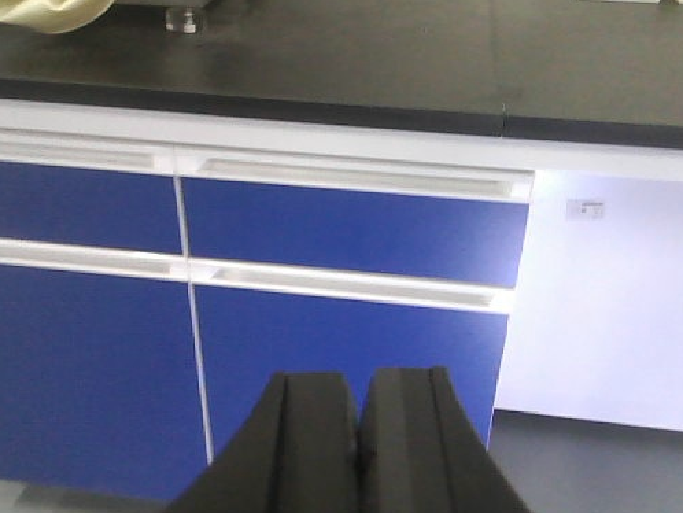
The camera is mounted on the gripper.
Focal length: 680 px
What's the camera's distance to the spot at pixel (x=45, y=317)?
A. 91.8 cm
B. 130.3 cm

A

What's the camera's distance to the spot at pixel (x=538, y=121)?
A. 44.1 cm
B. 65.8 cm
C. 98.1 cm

B

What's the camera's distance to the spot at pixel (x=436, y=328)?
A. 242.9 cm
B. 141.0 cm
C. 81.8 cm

C

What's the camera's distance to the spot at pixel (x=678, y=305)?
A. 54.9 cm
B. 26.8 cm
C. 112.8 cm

C

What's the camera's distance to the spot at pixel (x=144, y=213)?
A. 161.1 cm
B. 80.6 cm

B

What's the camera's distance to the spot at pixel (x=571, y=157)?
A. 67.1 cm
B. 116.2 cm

A

